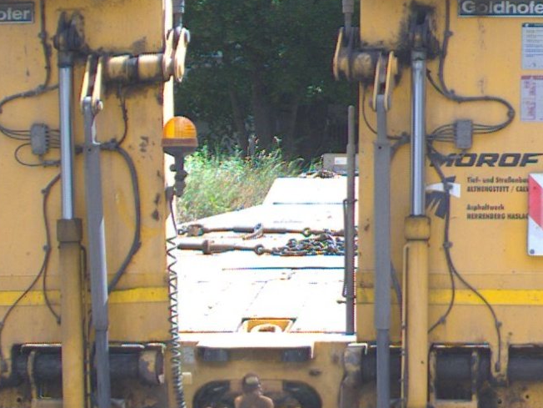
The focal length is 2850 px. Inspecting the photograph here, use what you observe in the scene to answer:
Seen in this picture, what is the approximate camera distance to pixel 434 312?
31.7ft

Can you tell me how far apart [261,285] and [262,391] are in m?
1.18

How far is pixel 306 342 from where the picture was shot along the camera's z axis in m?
10.1

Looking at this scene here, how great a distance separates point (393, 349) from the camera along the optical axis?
32.1 ft

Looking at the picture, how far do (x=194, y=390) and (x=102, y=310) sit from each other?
1.39ft

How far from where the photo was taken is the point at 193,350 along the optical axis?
10.0 m

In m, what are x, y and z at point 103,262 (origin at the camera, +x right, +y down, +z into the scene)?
(-0.57, 0.20, 9.86)

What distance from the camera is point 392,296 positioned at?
9.74m

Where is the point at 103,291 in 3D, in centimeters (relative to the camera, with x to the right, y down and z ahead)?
(-58, 30, 989)

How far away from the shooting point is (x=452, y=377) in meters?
9.79

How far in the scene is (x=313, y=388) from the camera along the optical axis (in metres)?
10.0

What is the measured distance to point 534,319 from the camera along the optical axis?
31.7ft

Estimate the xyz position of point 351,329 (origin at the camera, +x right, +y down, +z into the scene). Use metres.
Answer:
(0.29, 0.45, 10.25)

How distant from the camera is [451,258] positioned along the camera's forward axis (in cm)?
971
